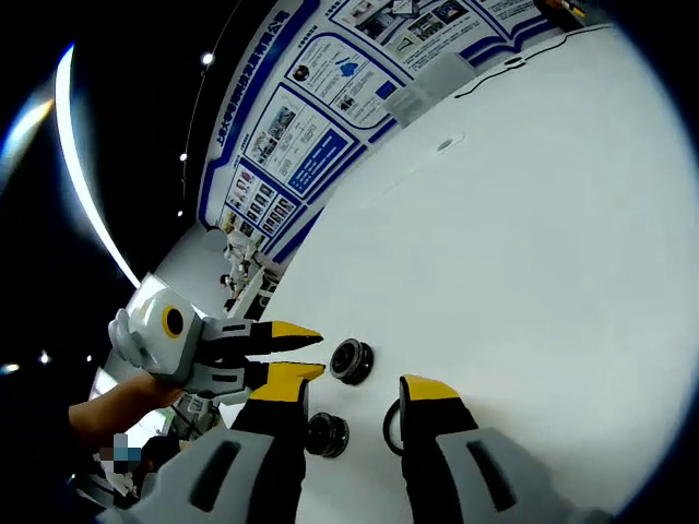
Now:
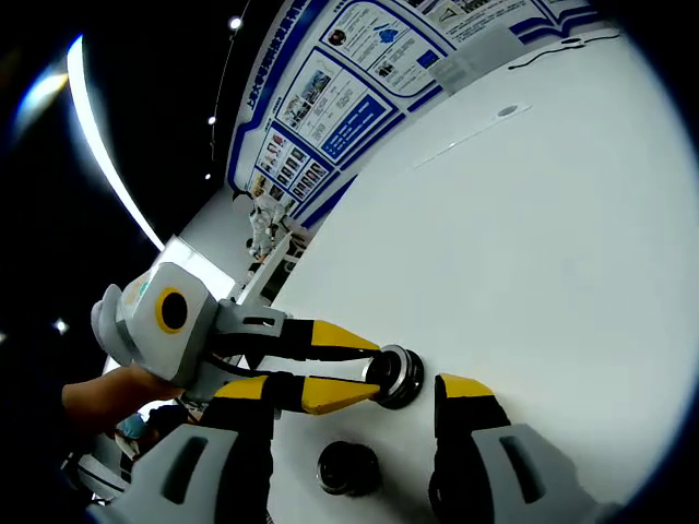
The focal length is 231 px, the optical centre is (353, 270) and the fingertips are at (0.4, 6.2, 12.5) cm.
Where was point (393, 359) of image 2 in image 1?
[349, 348]
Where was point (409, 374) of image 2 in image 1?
[360, 358]
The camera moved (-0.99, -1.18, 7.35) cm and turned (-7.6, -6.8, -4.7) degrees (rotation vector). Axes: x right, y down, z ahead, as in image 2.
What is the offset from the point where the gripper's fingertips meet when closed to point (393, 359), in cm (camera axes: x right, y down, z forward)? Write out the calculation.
Match in image 1: (349, 348)
Lens distortion: small
Corrected for the turn = (349, 348) rotated by (7.6, 6.8, 4.7) degrees = (371, 316)
Shift in y = 316 - 359 = -43 px
Pixels from centre = 316 - 270 = 46 px
Depth = (focal length * move down - pixels from centre * move ahead) / shift = (231 * (-1.18) - 46 * 7.35) / (-43) = (-272.58 - 338.1) / (-43) = -610.68 / (-43) = 14.2 cm
Right of the camera ≈ 2.6 cm
Down from the camera ≈ 5.9 cm
From the fingertips = (right, down, depth) - fingertips = (2.6, 5.9, 14.2) - (0.4, 6.2, 12.5) = (2.2, -0.3, 1.7) cm
Between the fingers? no
